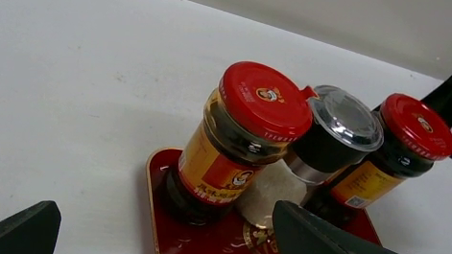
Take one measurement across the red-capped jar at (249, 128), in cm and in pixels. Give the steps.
True span ≈ 13.7 cm
Edges: (195, 224), (281, 74)
Span in the image = √((281 − 195)² + (224 − 74)²) = 173 px
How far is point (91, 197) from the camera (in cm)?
31.1
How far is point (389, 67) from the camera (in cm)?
68.4
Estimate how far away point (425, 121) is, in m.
0.302
